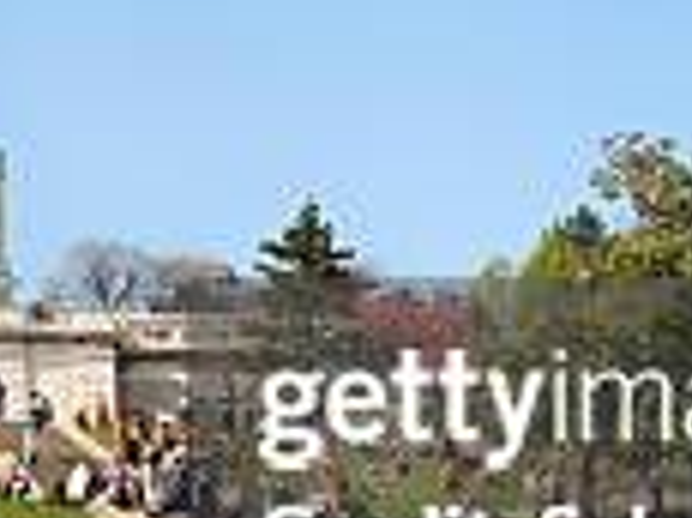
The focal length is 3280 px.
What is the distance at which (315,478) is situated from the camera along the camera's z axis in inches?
683

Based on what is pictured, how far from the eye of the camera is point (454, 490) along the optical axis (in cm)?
1756

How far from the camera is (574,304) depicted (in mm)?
18003

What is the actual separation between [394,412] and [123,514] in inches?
802

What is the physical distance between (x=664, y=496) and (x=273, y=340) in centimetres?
375

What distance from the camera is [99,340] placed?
7462 cm

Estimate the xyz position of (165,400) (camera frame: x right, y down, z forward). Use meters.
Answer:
(-3.98, 3.13, 72.84)

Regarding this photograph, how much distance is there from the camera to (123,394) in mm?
74331

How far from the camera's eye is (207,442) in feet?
122

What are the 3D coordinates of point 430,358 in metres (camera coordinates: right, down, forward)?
(0.42, 0.51, 17.14)

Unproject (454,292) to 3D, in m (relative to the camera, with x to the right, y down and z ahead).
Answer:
(0.57, 0.18, 17.86)

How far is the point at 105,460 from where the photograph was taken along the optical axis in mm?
46920

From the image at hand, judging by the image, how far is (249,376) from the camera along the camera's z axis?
804 inches

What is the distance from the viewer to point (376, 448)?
17086 mm
